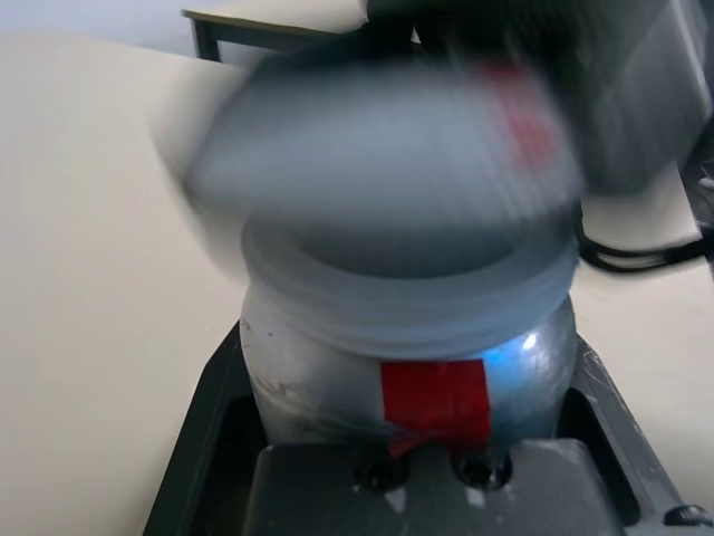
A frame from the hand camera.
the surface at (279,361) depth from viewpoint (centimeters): 7.1
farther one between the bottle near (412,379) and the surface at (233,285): surface at (233,285)
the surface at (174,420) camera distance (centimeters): 20.7
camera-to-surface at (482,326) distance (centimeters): 6.5
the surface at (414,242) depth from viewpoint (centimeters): 6.9
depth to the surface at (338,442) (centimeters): 6.7
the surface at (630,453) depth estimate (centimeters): 6.5
